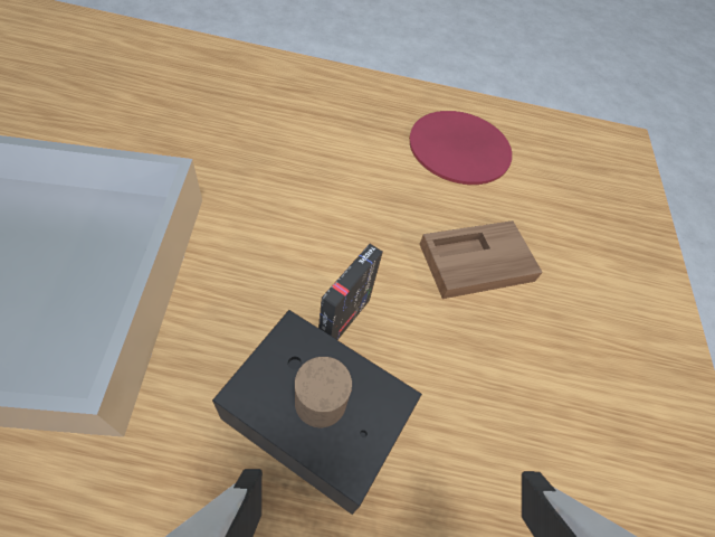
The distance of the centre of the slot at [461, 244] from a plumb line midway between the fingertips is 21 cm.
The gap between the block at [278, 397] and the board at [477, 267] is 9 cm.
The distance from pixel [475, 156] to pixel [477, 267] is 14 cm.
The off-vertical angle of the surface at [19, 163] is 0 degrees.
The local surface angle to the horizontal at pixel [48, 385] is 0 degrees.
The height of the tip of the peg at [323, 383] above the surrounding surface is 3 cm.
